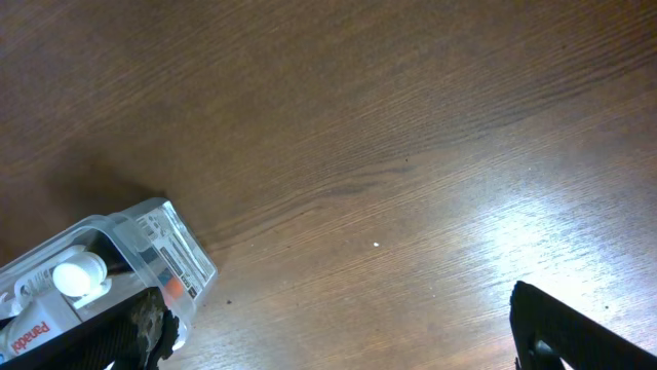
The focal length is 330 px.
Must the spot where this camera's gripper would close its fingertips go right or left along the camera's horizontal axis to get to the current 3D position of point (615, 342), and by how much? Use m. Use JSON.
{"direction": "right", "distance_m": 0.055}

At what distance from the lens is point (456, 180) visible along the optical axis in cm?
32.0

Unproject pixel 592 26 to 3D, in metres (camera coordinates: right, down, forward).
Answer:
(0.222, -0.131, 0.274)

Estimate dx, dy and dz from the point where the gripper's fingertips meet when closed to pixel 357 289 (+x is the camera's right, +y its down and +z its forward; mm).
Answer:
(35, 80, 267)

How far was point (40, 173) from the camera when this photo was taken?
1.178 feet

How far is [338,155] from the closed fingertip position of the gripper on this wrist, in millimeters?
238

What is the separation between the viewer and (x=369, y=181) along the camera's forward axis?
1.077 feet

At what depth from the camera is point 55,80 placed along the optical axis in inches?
12.96

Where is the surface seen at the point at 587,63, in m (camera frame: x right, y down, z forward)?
(0.224, -0.103, 0.282)

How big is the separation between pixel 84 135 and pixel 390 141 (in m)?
0.313

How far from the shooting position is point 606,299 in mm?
339

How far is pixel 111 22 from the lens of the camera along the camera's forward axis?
30.9cm

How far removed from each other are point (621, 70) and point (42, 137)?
21.89 inches

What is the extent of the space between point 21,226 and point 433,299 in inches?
18.65

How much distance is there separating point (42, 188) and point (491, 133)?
47.1 cm

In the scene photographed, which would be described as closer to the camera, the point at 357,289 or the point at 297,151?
the point at 297,151

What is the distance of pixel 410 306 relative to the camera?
36.2cm

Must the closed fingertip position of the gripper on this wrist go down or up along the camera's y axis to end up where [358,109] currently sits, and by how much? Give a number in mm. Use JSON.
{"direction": "up", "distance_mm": 104}

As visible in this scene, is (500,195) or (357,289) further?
(357,289)

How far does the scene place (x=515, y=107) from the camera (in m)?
0.297

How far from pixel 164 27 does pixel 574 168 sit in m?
0.402

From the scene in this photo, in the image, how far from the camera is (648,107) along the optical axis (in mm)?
287

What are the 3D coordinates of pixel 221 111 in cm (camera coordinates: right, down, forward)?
(-10.1, -7.0, 32.3)

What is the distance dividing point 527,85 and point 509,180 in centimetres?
8.6

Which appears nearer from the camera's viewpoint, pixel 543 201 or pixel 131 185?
pixel 543 201
